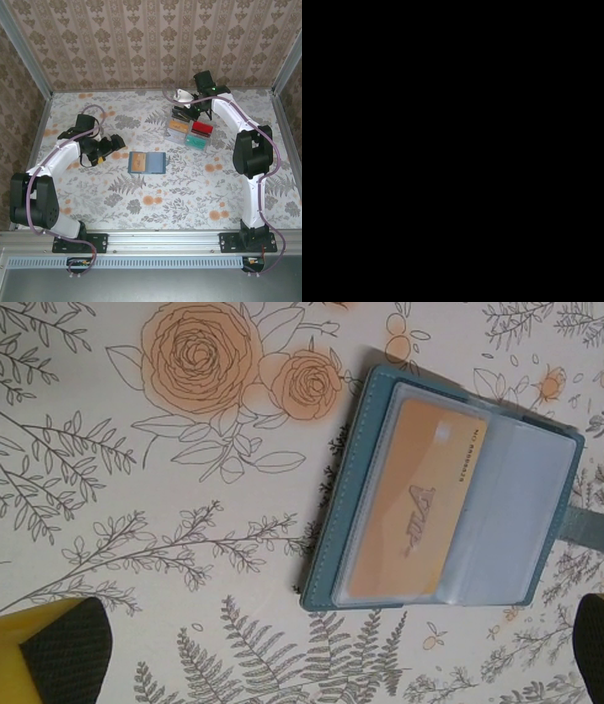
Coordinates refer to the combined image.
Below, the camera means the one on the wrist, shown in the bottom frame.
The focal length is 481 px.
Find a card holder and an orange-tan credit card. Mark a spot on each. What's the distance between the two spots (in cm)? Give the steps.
Card holder: pixel (352, 480), depth: about 18.9 cm
Orange-tan credit card: pixel (416, 504), depth: about 20.7 cm
Offset across the image: about 3.1 cm
Depth offset = 20.7 - 18.9 = 1.8 cm
Total distance = sqrt(offset across the image^2 + depth offset^2) = sqrt(3.1^2 + 1.8^2) = 3.6 cm
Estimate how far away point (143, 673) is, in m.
0.17
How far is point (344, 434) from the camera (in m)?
0.19
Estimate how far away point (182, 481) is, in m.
0.17
